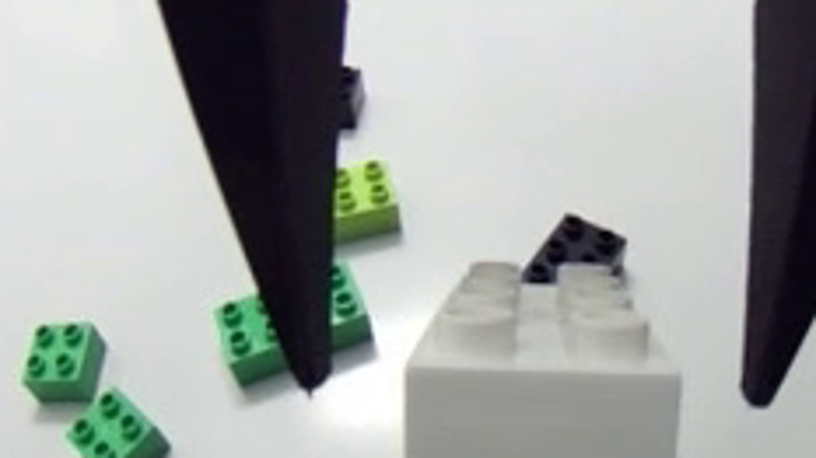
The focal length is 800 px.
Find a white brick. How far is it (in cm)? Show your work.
Pixel: (544, 379)
Edges: (407, 389), (676, 397)
Size in pixels = √((676 − 407)² + (397 − 389)²) = 269 px
Actual size ≈ 3.2 cm
Distance from the camera = focal length × actual size ÷ size in pixels = 800 × 3.2 ÷ 269 = 9.5 cm
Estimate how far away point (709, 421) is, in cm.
32.3
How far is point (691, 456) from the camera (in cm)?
31.4
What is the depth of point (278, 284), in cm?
11.9
